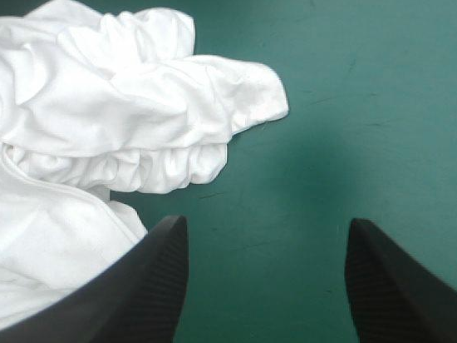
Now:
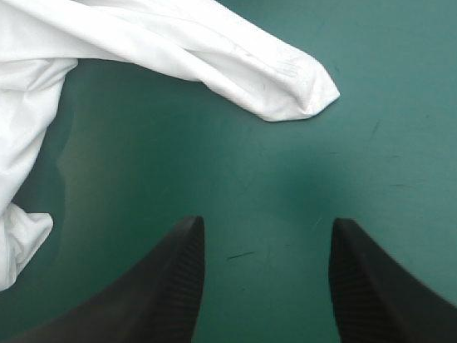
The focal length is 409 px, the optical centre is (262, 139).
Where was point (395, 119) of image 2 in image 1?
[372, 56]
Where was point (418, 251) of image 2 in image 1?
[390, 191]
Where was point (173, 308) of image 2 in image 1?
on the gripper
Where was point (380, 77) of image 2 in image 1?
[358, 11]
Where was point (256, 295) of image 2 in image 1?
[225, 236]
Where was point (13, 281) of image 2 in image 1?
out of view
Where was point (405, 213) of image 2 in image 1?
[378, 153]
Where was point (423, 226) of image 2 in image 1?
[396, 166]
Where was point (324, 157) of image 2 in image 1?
[297, 96]
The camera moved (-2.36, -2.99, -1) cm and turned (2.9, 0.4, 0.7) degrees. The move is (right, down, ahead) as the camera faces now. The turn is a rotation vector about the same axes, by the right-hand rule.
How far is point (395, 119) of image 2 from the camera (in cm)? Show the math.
In image 1: (372, 56)
Lens distortion: small
Corrected for the turn = (372, 56) rotated by (-2.9, -0.4, -0.7) degrees = (367, 76)
Shift in y = 76 - 119 = -43 px
Pixels from centre = 76 - 139 = -63 px
Depth = (focal length * move down - pixels from centre * move ahead) / shift = (409 * (-2.99) - (-63) * (-1)) / (-43) = (-1222.91 - 63) / (-43) = -1285.91 / (-43) = 29.9 cm
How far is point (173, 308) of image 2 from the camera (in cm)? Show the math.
In image 1: it moves with the camera, so can't triangulate
Depth: about 8.8 cm
